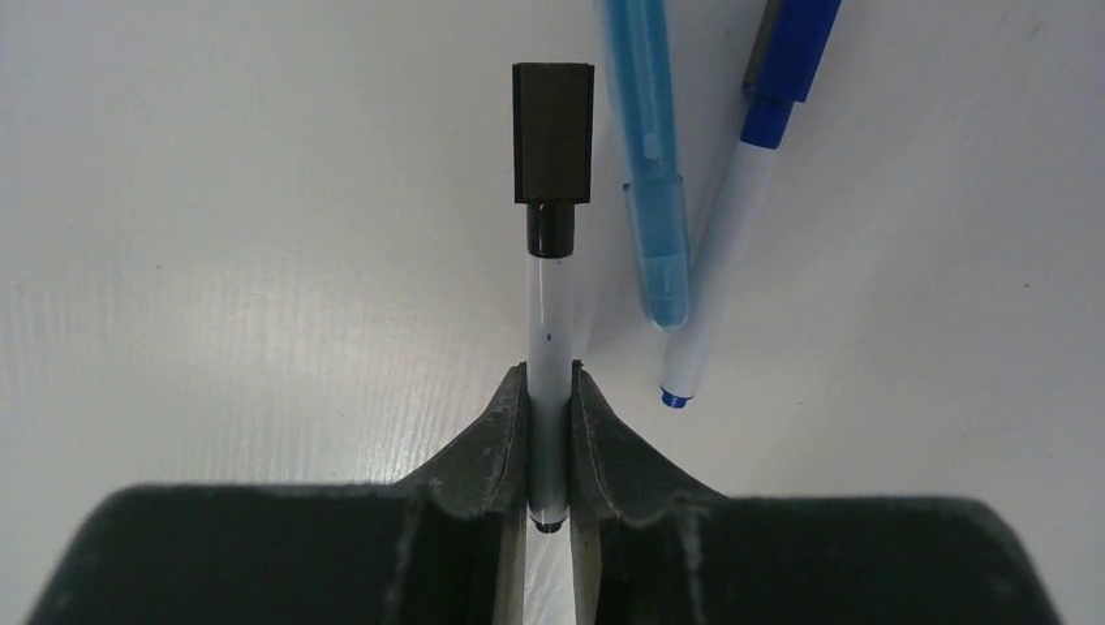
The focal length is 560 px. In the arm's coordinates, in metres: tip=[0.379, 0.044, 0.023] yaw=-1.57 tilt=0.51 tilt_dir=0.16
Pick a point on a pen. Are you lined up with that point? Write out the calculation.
Pen: at (554, 85)
Spot straight below the gripper: (554, 358)
Gap right in the picture ~ 0.004 m
Gap up in the picture ~ 0.072 m
Picture right, in the arm's axes = (cos(yaw), sin(yaw)) = (cos(-1.57), sin(-1.57)) = (0.001, -1.000)
Picture up, in the arm's axes = (-sin(yaw), cos(yaw)) = (1.000, 0.001)
Move = gap right * picture right + gap up * picture up = 0.004 * (0.001, -1.000) + 0.072 * (1.000, 0.001) = (0.072, -0.004) m
Target = tip + move = (0.379, 0.044) + (0.072, -0.004) = (0.451, 0.040) m
Length of the move = sqrt(0.072**2 + (-0.004)**2) = 0.072 m
Lined up (within 0.02 m)? 0.072 >= 0.02, so no
